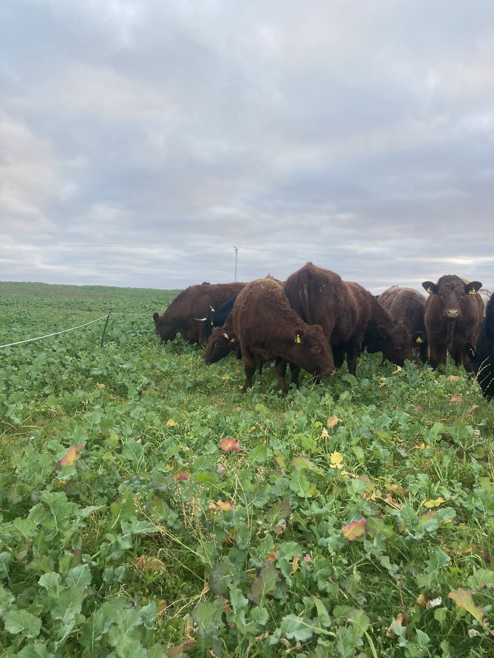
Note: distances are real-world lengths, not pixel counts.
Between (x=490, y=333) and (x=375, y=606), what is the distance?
18.4 feet

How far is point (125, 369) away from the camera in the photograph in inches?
341

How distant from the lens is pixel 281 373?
27.9ft

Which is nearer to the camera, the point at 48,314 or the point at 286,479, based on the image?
the point at 286,479

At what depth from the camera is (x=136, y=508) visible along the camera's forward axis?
2.78 metres

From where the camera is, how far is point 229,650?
6.81ft

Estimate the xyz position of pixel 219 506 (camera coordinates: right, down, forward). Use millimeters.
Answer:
(-197, 1292, 2990)

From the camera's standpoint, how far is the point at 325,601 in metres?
2.28

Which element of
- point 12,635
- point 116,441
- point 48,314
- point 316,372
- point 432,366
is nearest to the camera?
point 12,635

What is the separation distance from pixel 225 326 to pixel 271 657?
9.26 metres

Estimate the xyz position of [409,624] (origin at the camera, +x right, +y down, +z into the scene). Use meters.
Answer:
(0.85, 1.55, 2.17)

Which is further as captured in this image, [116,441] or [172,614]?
[116,441]

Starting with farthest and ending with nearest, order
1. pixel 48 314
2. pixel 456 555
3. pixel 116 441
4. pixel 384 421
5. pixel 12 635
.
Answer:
pixel 48 314, pixel 384 421, pixel 116 441, pixel 456 555, pixel 12 635

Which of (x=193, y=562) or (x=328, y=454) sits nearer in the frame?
(x=193, y=562)

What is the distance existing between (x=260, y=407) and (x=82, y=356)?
18.1ft

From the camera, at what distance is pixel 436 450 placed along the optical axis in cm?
426

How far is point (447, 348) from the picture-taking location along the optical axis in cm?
1129

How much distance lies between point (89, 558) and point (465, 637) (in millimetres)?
2065

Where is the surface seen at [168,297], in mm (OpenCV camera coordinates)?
(-9422, -3802, 49656)

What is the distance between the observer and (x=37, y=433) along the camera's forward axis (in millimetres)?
4441

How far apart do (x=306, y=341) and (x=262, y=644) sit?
20.3ft

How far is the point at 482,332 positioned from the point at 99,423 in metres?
6.12

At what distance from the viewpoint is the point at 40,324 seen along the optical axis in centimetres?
1571
